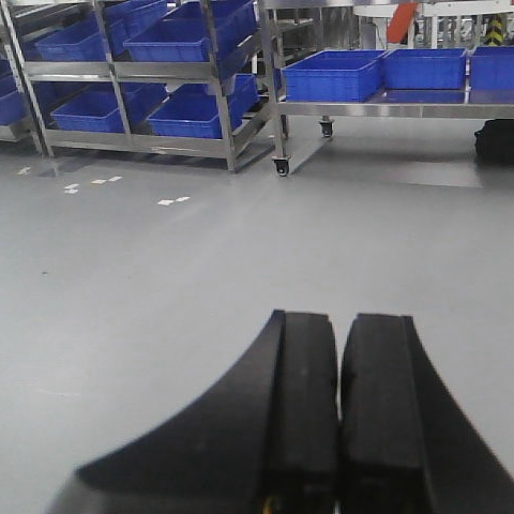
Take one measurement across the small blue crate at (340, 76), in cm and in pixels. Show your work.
Physical size ≈ 50.0 cm
Endpoints: (285, 76), (381, 76)
Apparent size = 381 - 285 = 96 px
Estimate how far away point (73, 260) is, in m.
2.06
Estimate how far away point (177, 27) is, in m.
2.91
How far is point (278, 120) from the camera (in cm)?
264.6
